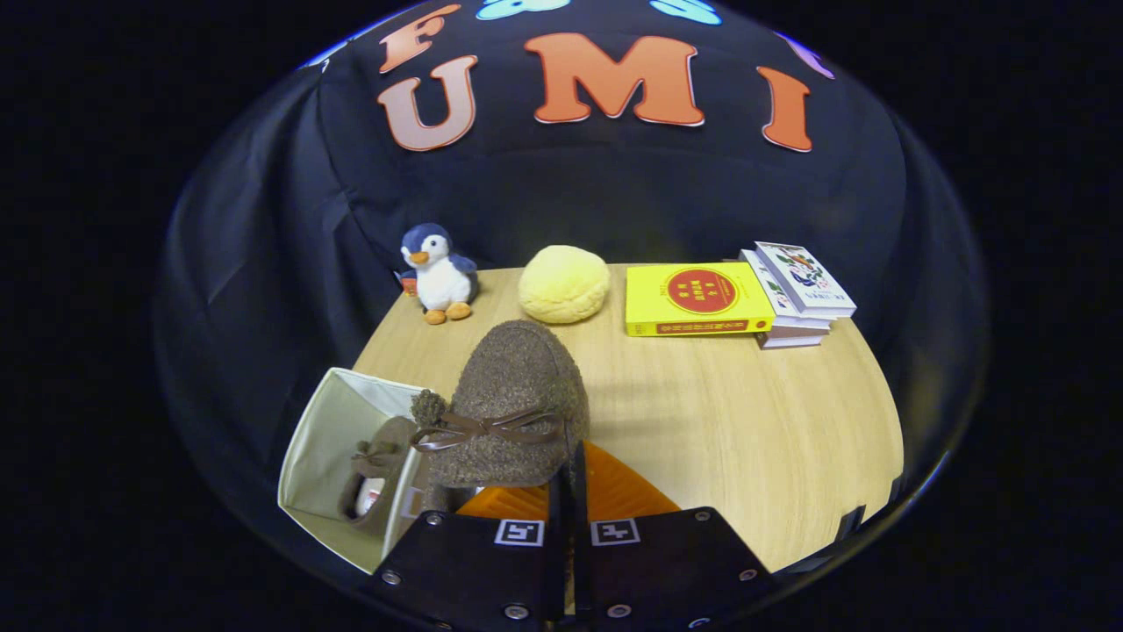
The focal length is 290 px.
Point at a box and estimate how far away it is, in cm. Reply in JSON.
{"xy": [356, 400], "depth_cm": 31.1}
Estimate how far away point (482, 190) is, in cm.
62.3
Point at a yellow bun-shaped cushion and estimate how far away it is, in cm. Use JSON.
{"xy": [563, 282], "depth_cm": 46.8}
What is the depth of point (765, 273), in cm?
47.0
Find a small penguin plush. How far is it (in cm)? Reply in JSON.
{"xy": [446, 270], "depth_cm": 52.7}
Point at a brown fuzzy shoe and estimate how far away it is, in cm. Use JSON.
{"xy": [497, 437], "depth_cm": 11.6}
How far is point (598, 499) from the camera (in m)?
0.085
